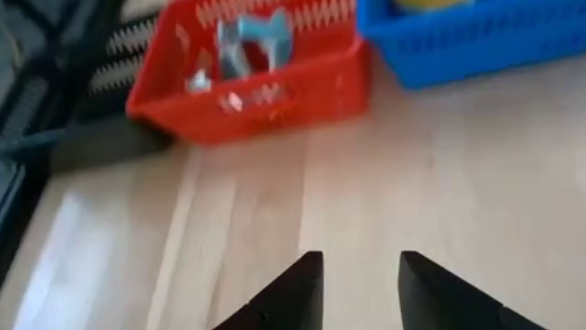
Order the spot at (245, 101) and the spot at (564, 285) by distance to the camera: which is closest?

The spot at (564, 285).

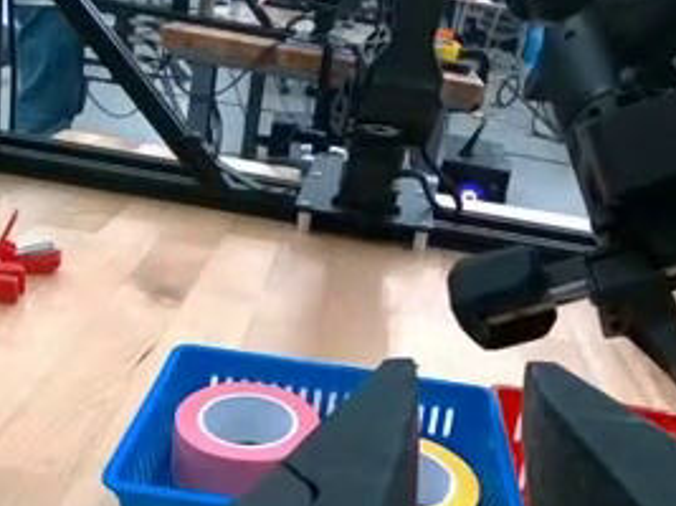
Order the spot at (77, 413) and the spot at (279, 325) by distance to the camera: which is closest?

The spot at (77, 413).

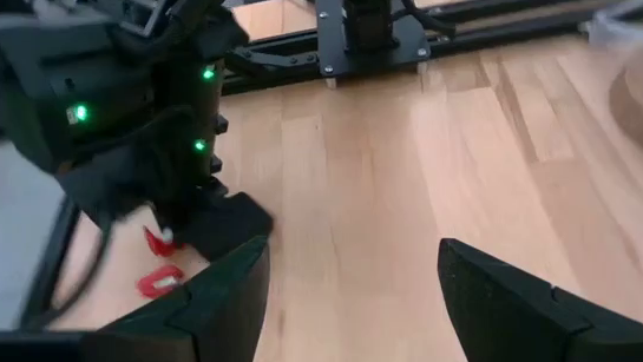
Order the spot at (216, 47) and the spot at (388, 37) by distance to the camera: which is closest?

The spot at (216, 47).

